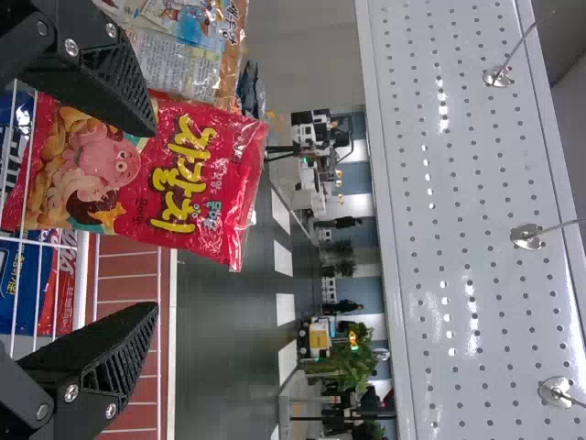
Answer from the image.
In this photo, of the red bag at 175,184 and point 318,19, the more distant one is point 318,19.
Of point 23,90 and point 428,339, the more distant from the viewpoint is point 23,90.
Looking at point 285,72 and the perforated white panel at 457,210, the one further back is point 285,72.
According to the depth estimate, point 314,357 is 6.19 m from the camera.
